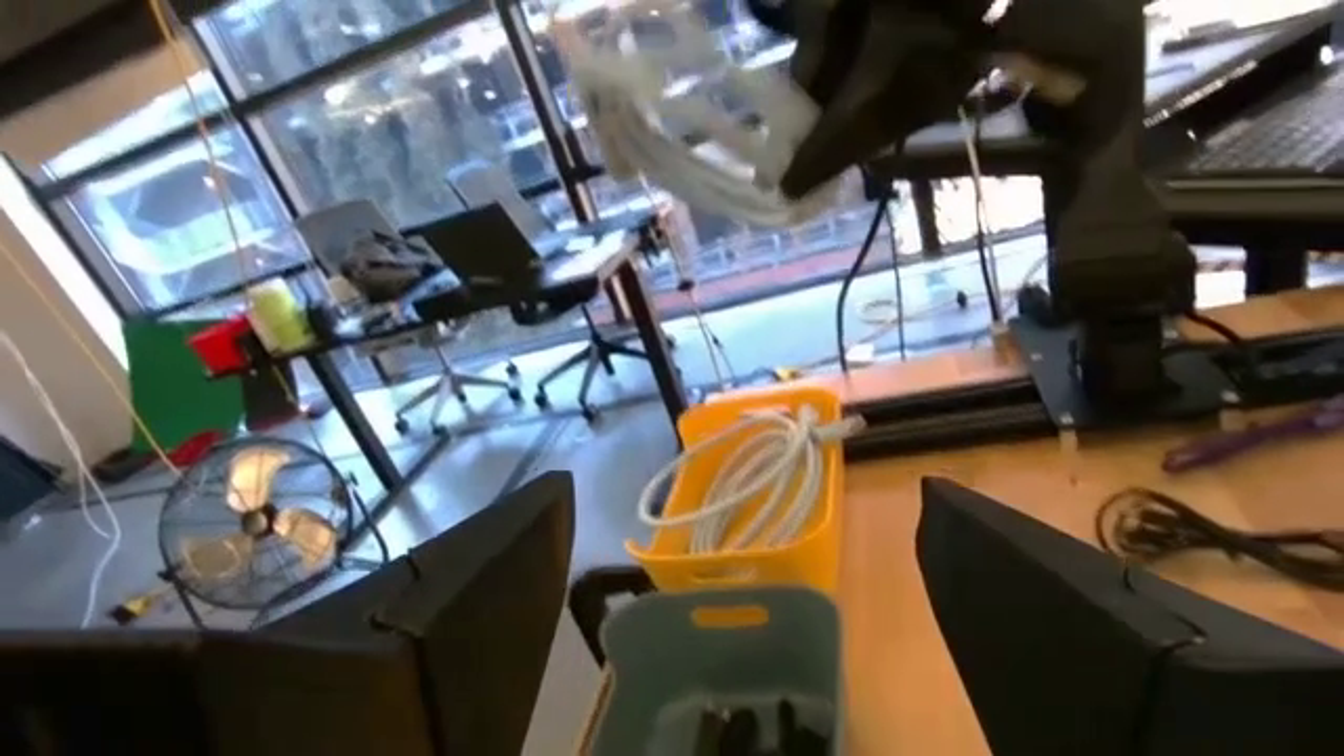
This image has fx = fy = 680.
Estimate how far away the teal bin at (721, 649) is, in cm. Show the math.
Physical span: about 13.3 cm
Edges: (613, 673), (839, 670)
Apparent span = sqrt((839 - 613)^2 + (673 - 670)^2) = 226 px
Distance = focal length * physical span / apparent span = 680 * 13.3 / 226 = 40.0 cm
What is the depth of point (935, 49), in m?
0.248
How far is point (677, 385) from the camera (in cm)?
234.2
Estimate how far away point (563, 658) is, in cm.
173.0
